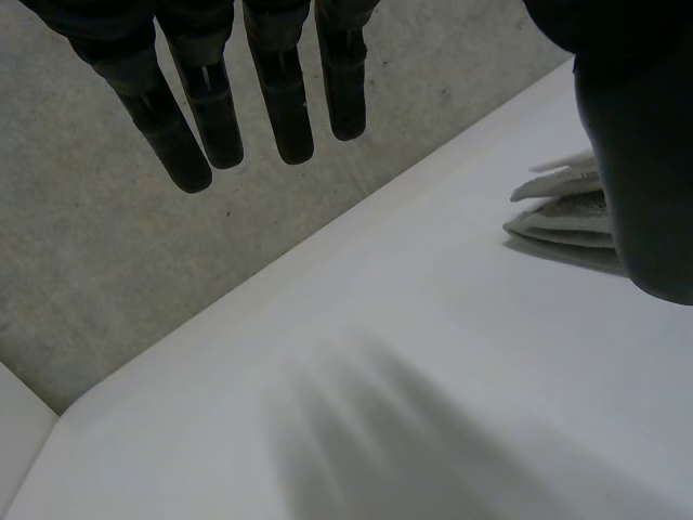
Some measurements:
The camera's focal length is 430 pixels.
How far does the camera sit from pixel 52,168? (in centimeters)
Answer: about 55.3 cm
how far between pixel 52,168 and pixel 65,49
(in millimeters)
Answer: about 152 mm
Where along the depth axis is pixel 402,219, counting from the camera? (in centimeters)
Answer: about 54.0 cm
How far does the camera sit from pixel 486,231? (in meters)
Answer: about 0.391 m
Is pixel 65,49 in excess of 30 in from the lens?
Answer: nope
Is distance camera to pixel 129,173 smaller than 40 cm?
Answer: nope
